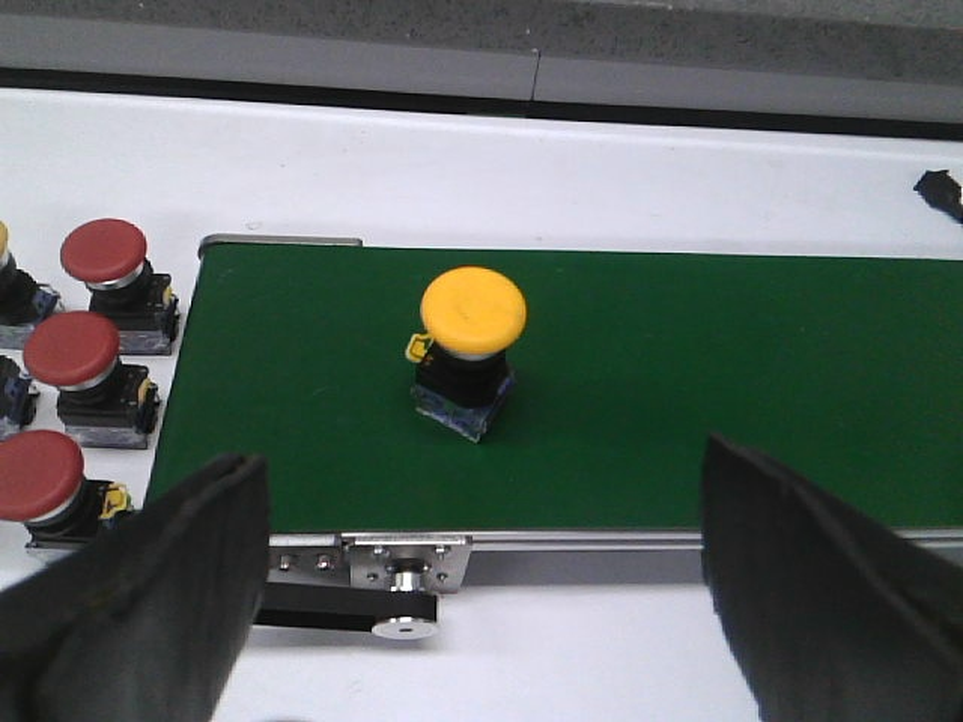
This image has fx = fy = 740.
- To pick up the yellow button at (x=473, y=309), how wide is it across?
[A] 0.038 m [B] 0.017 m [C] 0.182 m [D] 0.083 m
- [A]
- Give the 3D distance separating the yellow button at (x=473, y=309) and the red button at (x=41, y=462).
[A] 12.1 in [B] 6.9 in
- [B]
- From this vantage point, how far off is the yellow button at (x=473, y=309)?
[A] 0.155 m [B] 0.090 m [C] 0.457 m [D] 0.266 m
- [D]
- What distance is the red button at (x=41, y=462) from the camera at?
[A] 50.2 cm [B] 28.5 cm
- [B]
